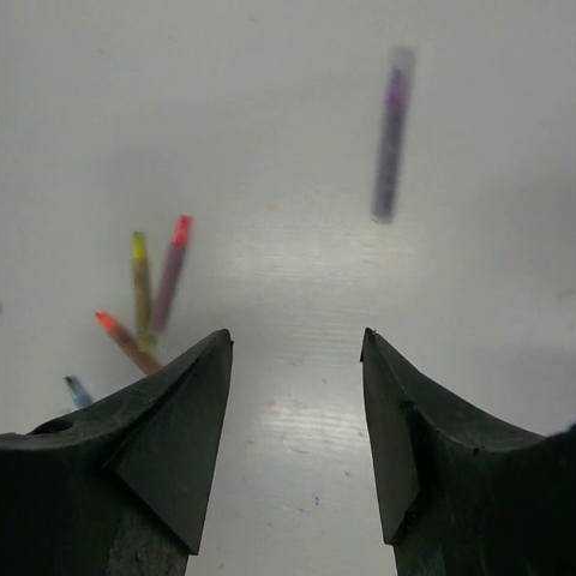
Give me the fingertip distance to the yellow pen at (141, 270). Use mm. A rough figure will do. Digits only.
304
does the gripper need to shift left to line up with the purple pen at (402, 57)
no
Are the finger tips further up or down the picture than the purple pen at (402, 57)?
down
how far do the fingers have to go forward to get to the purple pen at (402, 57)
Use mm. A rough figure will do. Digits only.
249
